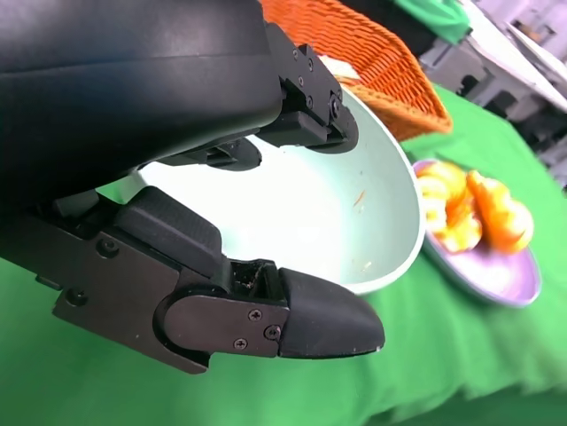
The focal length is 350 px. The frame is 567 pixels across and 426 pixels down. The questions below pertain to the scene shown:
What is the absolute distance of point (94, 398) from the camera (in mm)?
168

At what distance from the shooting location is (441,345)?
300 millimetres

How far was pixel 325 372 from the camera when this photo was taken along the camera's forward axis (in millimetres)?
235

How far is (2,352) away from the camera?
16.1 cm

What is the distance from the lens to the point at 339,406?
0.225 meters

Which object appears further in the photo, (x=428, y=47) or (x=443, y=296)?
(x=428, y=47)

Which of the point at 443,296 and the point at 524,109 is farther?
the point at 524,109

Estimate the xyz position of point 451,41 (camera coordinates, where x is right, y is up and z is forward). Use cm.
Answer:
(45.3, 48.1, 96.2)

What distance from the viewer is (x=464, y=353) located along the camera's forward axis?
1.010 feet

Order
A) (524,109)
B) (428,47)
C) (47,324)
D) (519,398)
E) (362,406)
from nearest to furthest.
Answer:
(47,324) < (362,406) < (519,398) < (428,47) < (524,109)

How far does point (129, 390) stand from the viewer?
176 mm

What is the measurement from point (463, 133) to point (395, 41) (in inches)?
10.25

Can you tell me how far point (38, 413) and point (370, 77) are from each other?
1.544 feet

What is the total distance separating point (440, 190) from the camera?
36.7 centimetres

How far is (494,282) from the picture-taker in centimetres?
38.9

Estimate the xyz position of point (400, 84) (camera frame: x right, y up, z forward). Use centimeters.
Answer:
(14.3, 16.6, 44.8)

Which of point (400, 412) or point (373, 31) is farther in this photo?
point (373, 31)

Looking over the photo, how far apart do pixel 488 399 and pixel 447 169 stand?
230 millimetres

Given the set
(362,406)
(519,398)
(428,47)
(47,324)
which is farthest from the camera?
(428,47)

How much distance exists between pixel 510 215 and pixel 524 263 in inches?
3.36

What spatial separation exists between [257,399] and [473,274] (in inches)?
11.31

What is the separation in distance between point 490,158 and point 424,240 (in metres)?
0.368

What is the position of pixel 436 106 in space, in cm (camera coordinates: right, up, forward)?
(17.1, 12.5, 40.4)
